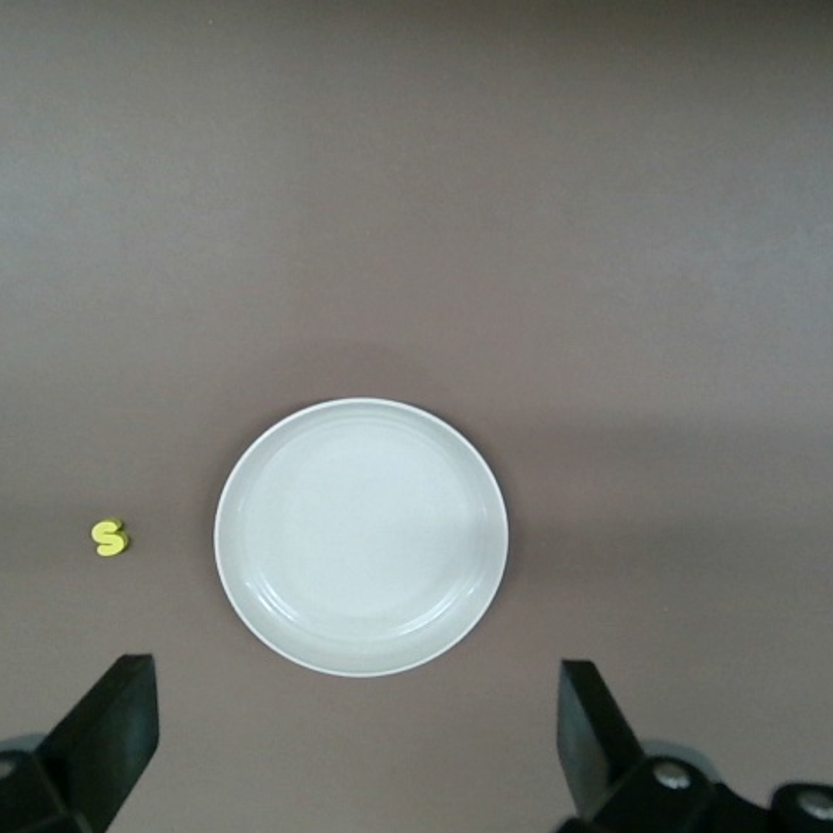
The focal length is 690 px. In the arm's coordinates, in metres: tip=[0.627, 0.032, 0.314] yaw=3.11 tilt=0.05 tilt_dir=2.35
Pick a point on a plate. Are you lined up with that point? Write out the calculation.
Plate: at (359, 533)
Spot straight below the gripper: (373, 447)
Error right in the picture ≈ -0.011 m
Error up in the picture ≈ -0.062 m
Picture right, in the arm's axes = (cos(yaw), sin(yaw)) = (cos(3.11), sin(3.11)) = (-1.000, 0.032)
Picture up, in the arm's axes = (-sin(yaw), cos(yaw)) = (-0.032, -1.000)
Move = error right * picture right + error up * picture up = -0.011 * (-1.000, 0.032) + (-0.062) * (-0.032, -1.000) = (0.013, 0.062) m
Goal = tip + move = (0.627, 0.032) + (0.013, 0.062) = (0.640, 0.094) m
Distance to move = sqrt(0.013^2 + 0.062^2) = 0.063 m
Lined up (within 0.02 m)? 0.063 >= 0.02, so no
